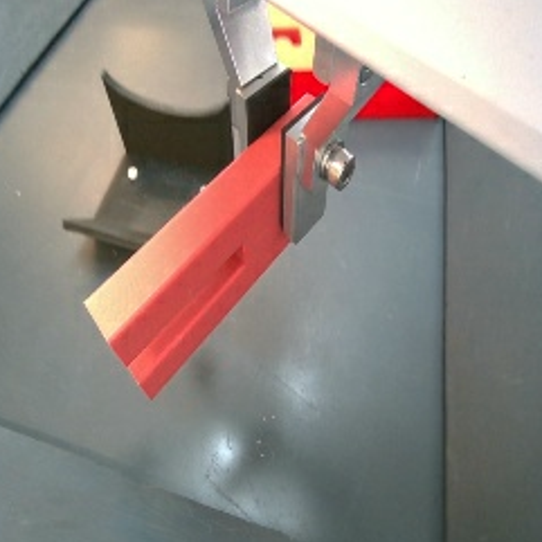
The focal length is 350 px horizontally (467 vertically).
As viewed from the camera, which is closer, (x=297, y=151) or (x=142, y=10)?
(x=297, y=151)

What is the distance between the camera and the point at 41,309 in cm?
29.9

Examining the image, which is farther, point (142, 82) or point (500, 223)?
point (142, 82)

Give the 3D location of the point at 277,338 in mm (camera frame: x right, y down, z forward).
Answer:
(6, 42, 291)

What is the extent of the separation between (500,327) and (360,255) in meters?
0.12

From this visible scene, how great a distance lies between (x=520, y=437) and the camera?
0.22 meters

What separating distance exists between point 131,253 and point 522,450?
31.8cm

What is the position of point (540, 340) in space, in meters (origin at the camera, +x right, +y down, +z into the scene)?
(0.178, 0.035, 0.232)

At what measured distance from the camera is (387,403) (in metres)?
0.27

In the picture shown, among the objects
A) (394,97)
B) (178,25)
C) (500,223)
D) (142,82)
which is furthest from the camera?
(178,25)

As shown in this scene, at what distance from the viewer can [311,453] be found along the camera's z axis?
0.26 meters

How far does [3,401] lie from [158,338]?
21.6 cm

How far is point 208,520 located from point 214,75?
14.38 inches

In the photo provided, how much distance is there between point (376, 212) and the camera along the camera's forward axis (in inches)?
13.62

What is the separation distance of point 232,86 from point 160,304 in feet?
0.22

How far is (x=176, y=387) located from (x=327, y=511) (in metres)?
0.13

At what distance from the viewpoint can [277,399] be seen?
0.27m

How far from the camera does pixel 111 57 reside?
1.447 ft

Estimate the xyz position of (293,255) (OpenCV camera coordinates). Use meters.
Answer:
(0.021, -0.011, 0.325)

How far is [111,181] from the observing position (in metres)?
0.35

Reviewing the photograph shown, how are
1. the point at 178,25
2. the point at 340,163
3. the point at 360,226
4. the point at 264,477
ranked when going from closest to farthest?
1. the point at 340,163
2. the point at 264,477
3. the point at 360,226
4. the point at 178,25

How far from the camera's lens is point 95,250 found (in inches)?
12.72

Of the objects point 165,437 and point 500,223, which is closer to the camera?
point 165,437
